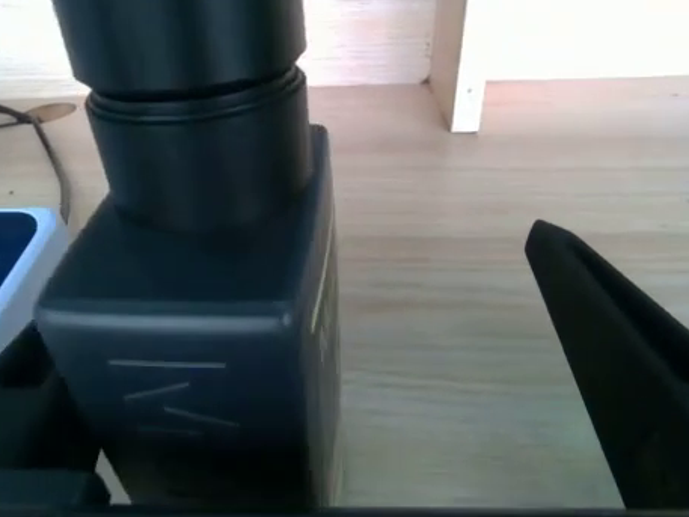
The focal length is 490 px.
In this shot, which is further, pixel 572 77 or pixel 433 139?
pixel 572 77

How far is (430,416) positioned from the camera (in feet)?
0.553

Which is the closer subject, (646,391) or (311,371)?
(311,371)

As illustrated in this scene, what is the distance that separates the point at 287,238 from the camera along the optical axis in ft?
0.208

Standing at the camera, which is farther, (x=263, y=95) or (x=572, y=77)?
(x=572, y=77)

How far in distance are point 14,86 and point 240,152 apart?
49.4 centimetres

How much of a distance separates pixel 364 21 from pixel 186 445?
1.289ft

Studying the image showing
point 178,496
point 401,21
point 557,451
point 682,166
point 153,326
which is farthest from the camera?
point 401,21

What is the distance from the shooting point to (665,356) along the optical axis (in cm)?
8.8

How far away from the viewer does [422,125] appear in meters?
0.347

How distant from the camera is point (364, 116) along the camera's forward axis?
36.6 centimetres

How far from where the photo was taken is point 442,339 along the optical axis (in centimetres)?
19.4

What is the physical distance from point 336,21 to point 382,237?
0.232 metres

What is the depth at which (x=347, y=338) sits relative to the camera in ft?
0.639

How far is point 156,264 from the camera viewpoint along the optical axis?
60mm

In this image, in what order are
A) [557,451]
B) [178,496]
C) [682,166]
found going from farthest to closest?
[682,166] → [557,451] → [178,496]

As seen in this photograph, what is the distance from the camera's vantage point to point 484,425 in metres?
0.166

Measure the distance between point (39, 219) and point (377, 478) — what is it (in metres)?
0.126

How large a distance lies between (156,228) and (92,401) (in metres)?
0.024

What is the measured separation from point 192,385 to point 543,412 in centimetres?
14.3

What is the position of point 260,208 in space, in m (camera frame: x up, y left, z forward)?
(0.007, 0.012, 0.067)

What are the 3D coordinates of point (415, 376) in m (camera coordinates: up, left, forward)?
(-0.043, -0.025, 0.181)

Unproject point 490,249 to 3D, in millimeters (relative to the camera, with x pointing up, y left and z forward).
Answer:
(4, -67, 236)
